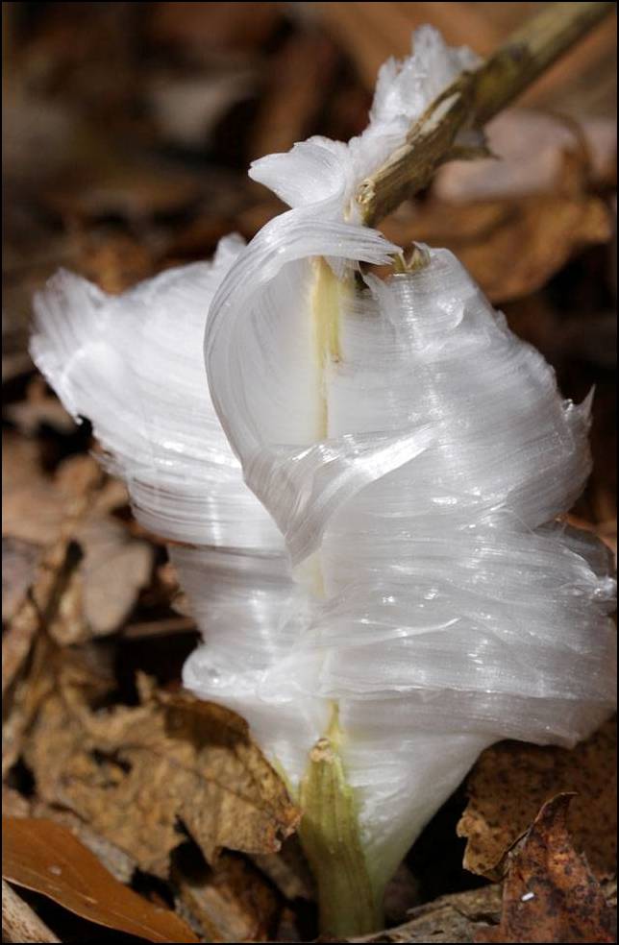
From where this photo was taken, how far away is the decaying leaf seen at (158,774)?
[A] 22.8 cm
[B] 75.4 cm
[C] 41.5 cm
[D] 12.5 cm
A
